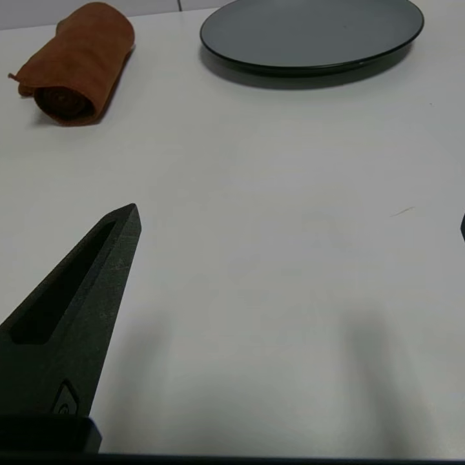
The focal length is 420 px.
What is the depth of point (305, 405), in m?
0.175
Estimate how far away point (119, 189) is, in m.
0.300
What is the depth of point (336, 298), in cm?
21.5
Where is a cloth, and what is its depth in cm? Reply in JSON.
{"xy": [73, 62], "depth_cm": 35.5}
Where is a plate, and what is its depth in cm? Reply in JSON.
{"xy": [311, 31], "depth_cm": 46.2}
